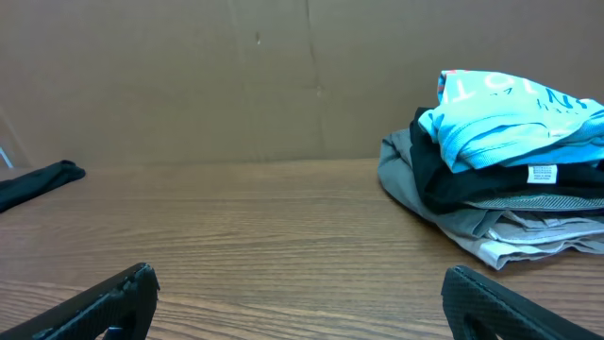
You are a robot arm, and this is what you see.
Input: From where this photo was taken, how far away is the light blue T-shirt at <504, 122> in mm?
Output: 320 mm
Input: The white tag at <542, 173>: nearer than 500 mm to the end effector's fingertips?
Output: Yes
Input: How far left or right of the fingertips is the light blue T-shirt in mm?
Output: Right 215 mm
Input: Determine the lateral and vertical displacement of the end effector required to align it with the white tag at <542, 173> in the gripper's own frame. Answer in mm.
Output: Right 238 mm, then down 57 mm
